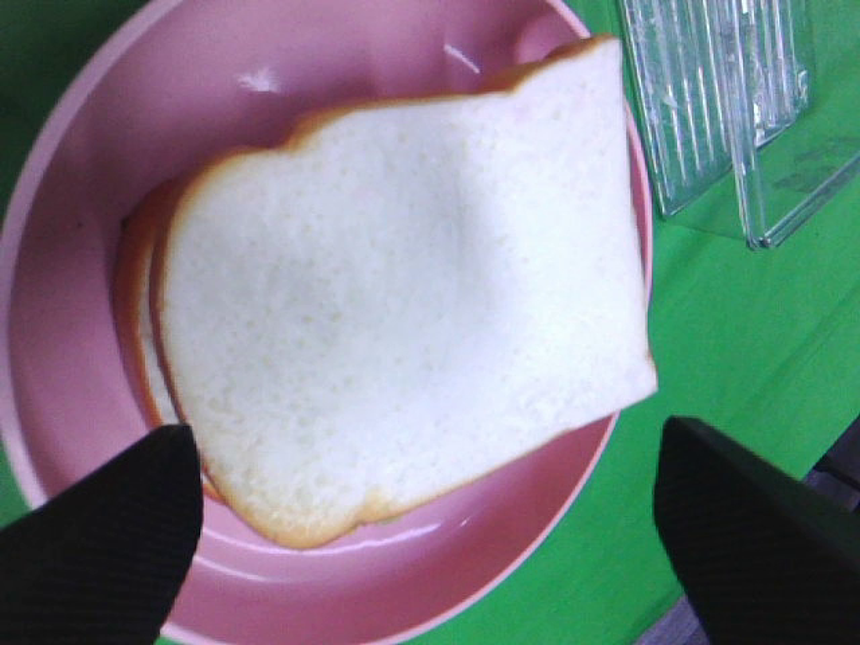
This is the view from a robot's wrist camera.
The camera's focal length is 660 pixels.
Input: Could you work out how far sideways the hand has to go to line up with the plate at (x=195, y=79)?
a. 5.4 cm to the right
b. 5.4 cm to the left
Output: b.
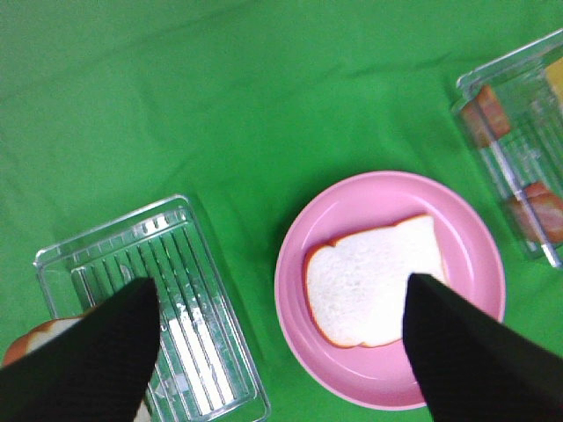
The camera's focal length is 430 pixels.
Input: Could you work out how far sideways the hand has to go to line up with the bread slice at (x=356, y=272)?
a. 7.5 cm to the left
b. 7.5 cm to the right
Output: b.
